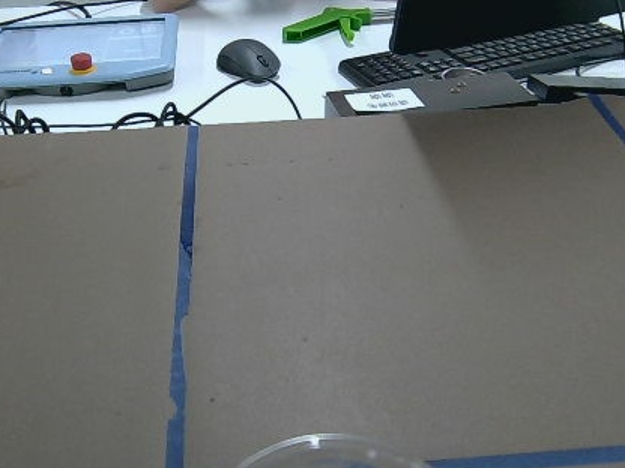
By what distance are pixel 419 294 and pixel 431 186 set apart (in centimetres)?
13.8

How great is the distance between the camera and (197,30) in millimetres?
1145

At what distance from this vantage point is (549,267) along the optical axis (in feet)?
1.682

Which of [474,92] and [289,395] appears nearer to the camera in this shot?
[289,395]

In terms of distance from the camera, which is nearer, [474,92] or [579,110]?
[579,110]

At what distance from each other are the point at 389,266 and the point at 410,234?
0.043 meters

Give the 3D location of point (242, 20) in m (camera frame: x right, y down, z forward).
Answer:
(-0.120, -0.366, 1.183)

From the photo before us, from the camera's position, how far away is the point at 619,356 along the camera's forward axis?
1.462 ft

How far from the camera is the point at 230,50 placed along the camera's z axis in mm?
1013

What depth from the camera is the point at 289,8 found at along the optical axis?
1.229m

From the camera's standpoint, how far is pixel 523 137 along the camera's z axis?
2.180 ft

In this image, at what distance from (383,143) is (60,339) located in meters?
0.346

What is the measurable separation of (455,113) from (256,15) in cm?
60.7

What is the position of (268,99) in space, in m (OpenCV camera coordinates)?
(-0.061, -0.184, 0.948)

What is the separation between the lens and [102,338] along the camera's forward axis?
1.464ft

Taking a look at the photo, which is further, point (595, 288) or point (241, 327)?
point (595, 288)

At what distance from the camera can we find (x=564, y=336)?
1.501ft

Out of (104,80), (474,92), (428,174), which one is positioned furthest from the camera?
(104,80)

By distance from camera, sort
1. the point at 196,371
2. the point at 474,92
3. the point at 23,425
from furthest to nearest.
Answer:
the point at 474,92
the point at 196,371
the point at 23,425

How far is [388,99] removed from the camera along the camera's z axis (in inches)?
31.58

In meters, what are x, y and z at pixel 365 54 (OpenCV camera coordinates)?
(0.081, -0.274, 1.070)

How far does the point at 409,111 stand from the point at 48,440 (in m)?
0.532

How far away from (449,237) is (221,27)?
74.8 cm
